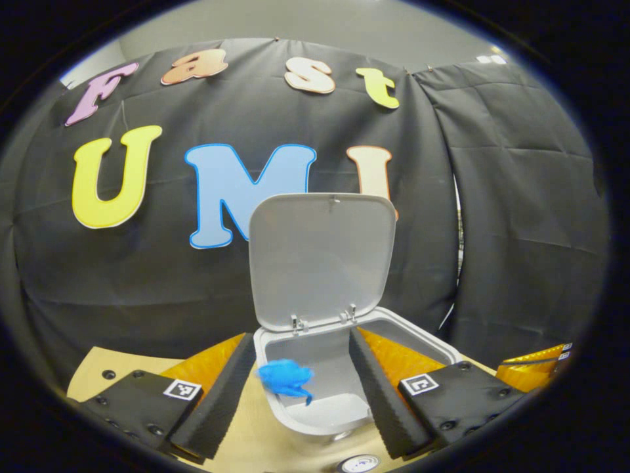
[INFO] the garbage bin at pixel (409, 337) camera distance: 10 inches
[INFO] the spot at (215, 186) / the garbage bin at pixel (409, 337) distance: 23 inches
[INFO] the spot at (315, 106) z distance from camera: 21 inches
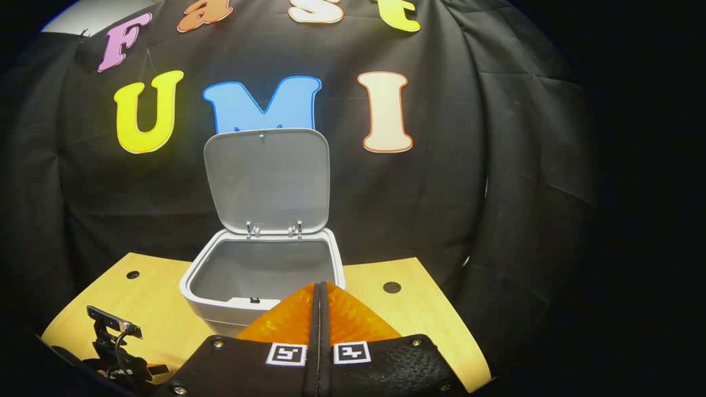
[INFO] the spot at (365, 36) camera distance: 20 inches
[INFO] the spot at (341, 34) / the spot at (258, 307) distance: 31 inches
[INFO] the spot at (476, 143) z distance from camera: 28 inches
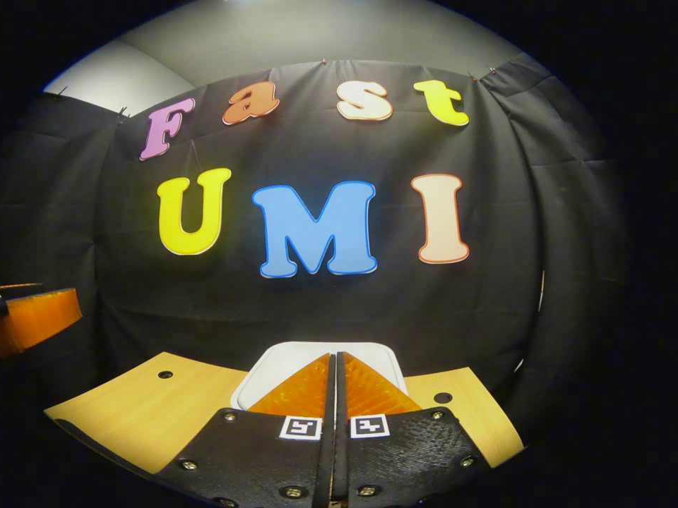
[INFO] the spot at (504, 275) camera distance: 24 inches
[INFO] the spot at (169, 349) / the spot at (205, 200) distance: 27 inches
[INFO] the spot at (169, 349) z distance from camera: 25 inches
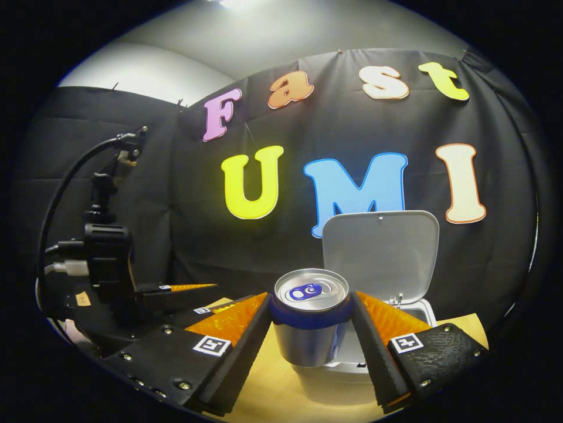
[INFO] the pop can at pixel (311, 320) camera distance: 4 inches
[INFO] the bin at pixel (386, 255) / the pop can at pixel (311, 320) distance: 8 inches
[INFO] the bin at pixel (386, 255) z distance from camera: 10 inches
